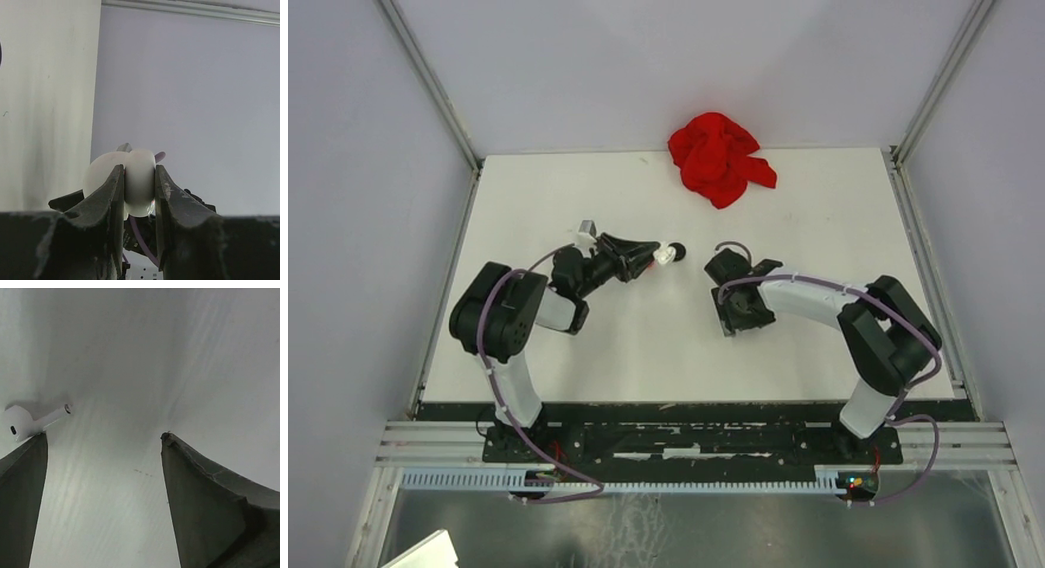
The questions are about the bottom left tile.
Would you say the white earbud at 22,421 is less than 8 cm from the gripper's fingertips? Yes.
